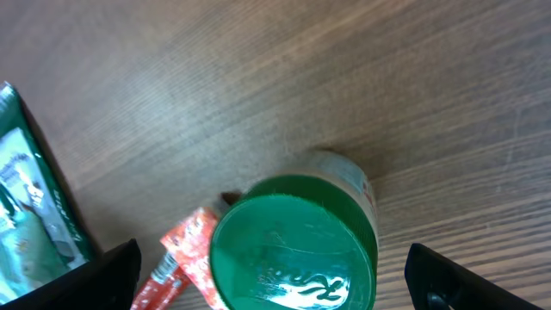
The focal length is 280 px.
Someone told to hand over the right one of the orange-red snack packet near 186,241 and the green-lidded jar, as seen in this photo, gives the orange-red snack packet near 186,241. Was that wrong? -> yes
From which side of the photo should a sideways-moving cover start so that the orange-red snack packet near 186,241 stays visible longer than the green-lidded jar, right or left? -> right
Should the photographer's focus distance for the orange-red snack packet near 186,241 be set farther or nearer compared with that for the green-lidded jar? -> farther
